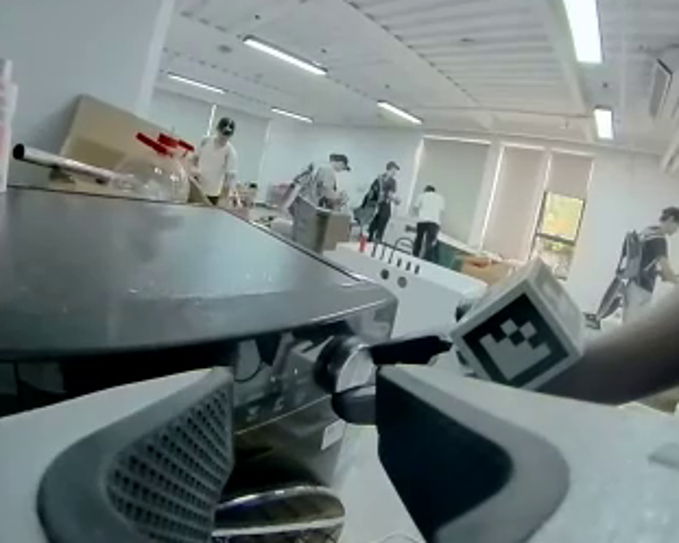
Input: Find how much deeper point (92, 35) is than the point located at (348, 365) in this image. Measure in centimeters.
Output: 63.2
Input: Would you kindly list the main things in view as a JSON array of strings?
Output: ["gripper fingers", "dark appliance-like object", "shiny round part", "cube with a black-and-white square marker", "people", "backpacks", "ceiling lights", "windows", "clear container with red parts"]
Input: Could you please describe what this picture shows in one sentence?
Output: A gripper with two dark-tipped fingers is close to a dark appliance-like object with a shiny round knob-like part, in a bright white room where several people are standing in the background.
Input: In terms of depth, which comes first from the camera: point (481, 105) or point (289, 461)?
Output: point (289, 461)
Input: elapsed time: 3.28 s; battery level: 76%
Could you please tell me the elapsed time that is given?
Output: 3.28 s
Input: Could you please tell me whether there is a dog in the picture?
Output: No, none is visible.
